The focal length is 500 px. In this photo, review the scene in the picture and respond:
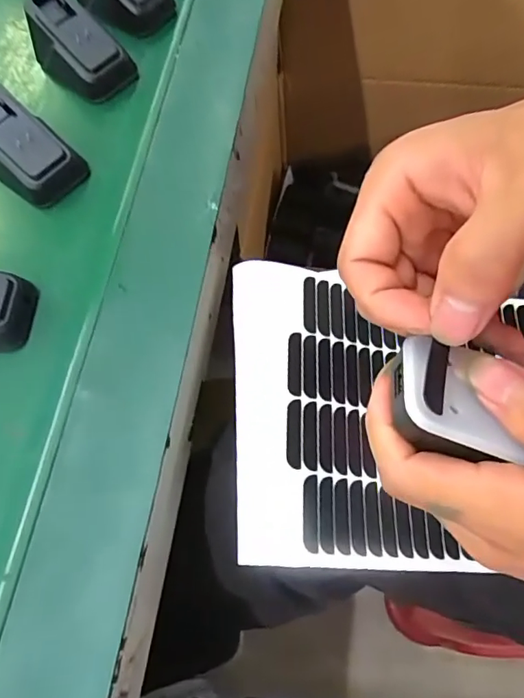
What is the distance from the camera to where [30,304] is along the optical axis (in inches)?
11.12

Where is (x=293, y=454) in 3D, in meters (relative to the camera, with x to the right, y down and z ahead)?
(0.017, 0.054, 0.255)

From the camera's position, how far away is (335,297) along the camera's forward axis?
307 mm

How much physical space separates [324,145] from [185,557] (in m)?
0.72

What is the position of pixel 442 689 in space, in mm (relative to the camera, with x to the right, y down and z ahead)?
(278, 520, 749)

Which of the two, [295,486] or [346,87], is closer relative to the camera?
[295,486]

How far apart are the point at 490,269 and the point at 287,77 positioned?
0.75m

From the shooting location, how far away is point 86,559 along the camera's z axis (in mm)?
233

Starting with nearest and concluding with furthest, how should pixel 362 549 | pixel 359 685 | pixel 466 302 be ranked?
pixel 466 302 → pixel 362 549 → pixel 359 685

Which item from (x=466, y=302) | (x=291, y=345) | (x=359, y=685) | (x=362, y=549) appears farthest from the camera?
(x=359, y=685)

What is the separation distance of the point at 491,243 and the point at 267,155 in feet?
2.67

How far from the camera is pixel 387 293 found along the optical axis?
7.15 inches

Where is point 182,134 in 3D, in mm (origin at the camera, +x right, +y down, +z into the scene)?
(-47, -130, 310)

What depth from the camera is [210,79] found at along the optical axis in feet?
1.07

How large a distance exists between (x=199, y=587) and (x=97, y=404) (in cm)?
39.0

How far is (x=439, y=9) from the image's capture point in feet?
2.09

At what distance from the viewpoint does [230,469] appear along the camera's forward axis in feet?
1.05

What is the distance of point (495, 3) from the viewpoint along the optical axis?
0.60 m

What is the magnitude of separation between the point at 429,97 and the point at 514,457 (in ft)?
2.58

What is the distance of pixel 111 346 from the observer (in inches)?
10.68

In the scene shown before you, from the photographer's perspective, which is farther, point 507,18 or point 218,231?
point 507,18

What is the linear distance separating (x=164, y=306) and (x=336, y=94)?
2.272ft
